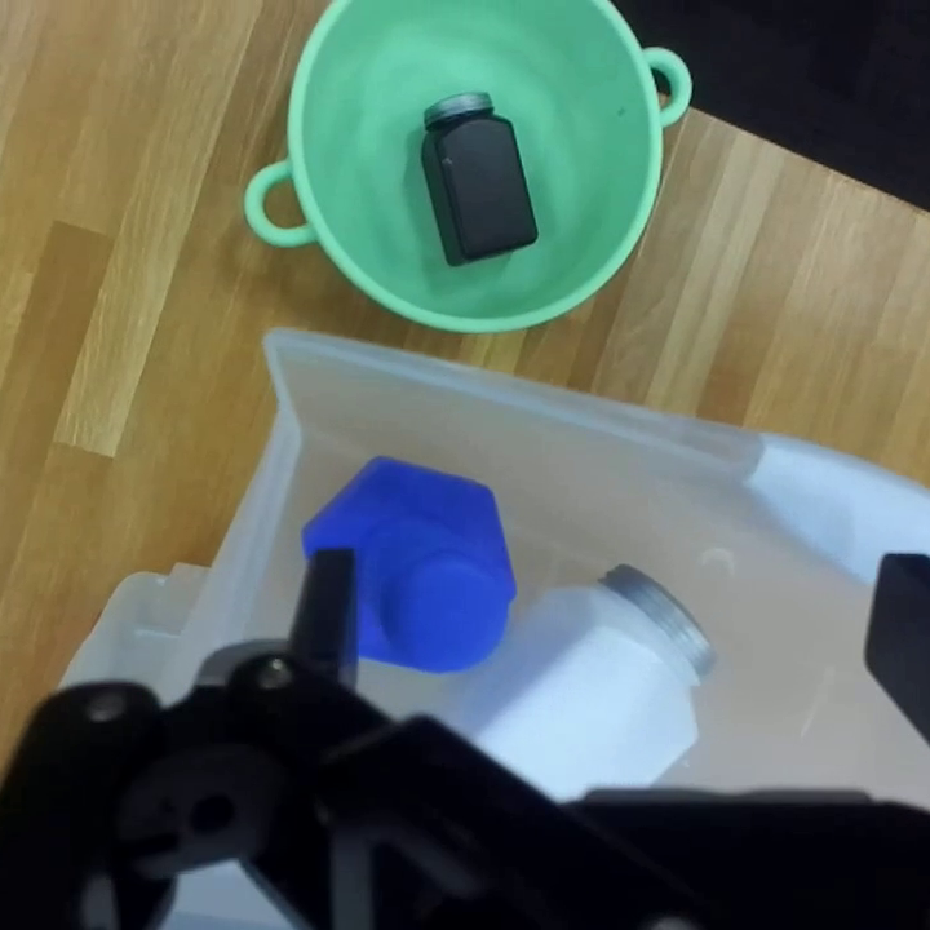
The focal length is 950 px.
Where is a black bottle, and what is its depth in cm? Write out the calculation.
Location: (481, 186)
Edge pixels: (454, 96), (494, 256)
Size in the image = √((494 - 454)² + (256 - 96)²) = 165 px
Real size ≈ 6.9 cm
Depth = focal length · real size / size in the image = 950 · 6.9 / 165 = 39.7 cm
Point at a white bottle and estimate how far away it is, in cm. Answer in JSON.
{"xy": [579, 703], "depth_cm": 19.2}
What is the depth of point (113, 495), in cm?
42.8
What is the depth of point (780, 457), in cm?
16.5
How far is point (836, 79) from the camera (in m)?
1.319
